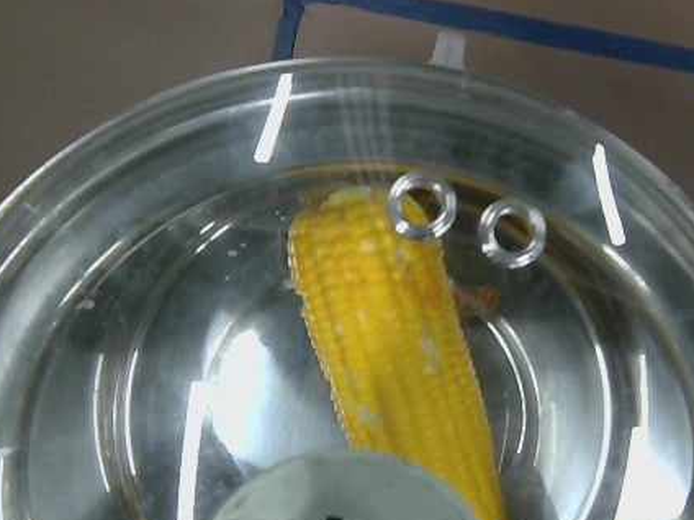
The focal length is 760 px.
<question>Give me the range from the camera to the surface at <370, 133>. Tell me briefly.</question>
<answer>It's roughly 8.3 inches from the lens.</answer>
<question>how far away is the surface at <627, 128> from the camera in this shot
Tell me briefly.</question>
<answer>It's roughly 12.6 inches from the lens.</answer>
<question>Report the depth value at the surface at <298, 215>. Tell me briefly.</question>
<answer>Maybe 9.9 inches.</answer>
